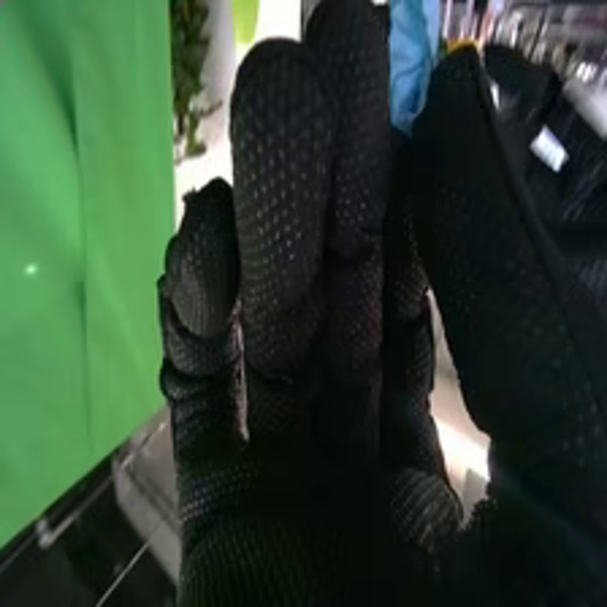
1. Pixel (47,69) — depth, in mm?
around 865 mm
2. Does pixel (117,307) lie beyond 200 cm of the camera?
no
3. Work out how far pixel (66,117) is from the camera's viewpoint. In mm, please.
around 914 mm
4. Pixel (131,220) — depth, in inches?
around 43.6 in
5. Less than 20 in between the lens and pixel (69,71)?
no
